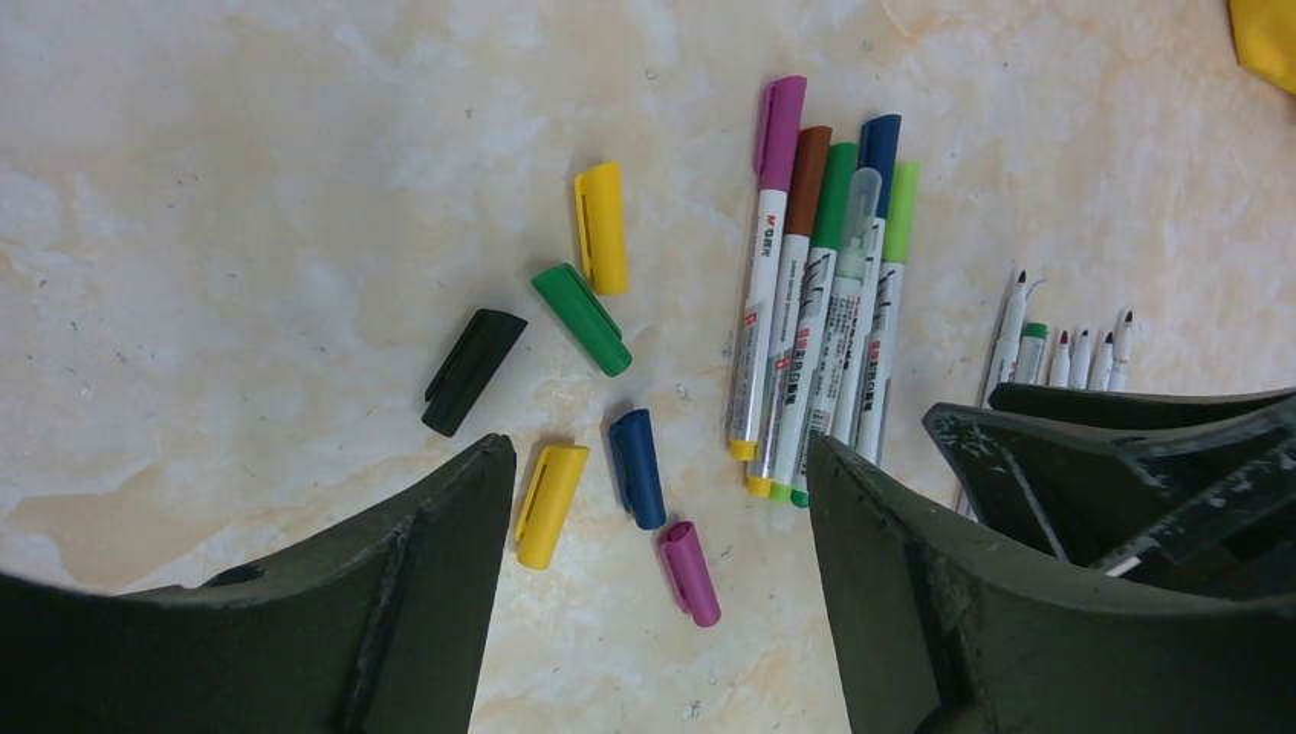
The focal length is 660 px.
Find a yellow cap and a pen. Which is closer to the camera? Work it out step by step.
Yellow cap: at (560, 465), depth ≈ 21.2 cm
Pen: at (784, 92), depth ≈ 23.7 cm
Compare the depths: 21.2 < 23.7
Closer to the camera: yellow cap
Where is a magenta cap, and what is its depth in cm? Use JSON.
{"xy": [677, 543], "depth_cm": 23.7}
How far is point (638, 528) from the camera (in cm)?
23.9
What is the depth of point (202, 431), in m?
0.173
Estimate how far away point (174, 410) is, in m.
0.169
